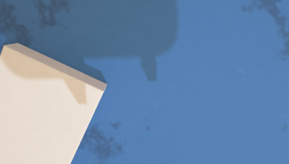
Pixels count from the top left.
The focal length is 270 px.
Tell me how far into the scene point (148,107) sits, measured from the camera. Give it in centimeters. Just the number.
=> 25.4
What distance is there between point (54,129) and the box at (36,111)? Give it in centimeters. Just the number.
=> 2.2
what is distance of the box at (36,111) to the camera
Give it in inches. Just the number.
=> 8.9
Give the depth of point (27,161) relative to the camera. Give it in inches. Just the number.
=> 9.2
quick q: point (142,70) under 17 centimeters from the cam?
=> No.
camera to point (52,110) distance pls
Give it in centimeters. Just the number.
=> 22.5
